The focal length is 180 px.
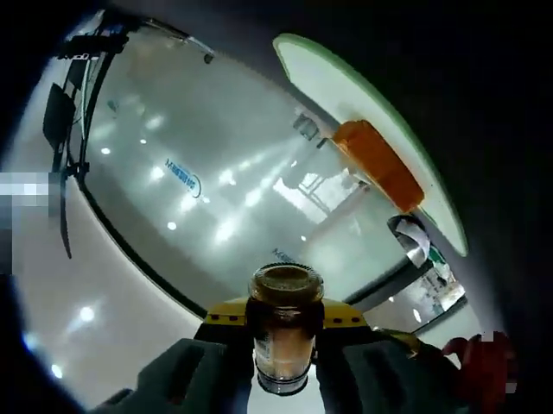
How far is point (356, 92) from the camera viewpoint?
91 mm

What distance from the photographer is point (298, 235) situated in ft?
2.51

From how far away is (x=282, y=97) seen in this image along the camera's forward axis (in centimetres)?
55.4

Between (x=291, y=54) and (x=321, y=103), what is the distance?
140 mm

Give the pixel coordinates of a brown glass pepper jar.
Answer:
(284, 331)

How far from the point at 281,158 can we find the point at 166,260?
40.48 inches

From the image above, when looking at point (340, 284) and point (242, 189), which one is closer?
point (242, 189)

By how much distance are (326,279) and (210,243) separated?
0.61 meters

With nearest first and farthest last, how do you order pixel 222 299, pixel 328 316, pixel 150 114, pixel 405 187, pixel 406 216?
pixel 328 316 → pixel 405 187 → pixel 406 216 → pixel 150 114 → pixel 222 299

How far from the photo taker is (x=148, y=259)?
1.07m

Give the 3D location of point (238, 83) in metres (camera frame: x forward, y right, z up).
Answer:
(0.544, -0.182, 0.484)

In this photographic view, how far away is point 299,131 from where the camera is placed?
59.9 cm

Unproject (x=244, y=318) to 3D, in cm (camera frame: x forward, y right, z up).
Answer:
(7.6, -2.1, -5.2)

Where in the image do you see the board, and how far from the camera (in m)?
(346, 90), 0.102 m

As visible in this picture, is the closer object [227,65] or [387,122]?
[387,122]

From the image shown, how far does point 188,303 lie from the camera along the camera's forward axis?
1188 millimetres

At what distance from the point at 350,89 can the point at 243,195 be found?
67.2cm

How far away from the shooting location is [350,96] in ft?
0.35

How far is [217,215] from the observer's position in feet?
2.58

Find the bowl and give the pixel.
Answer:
(414, 243)
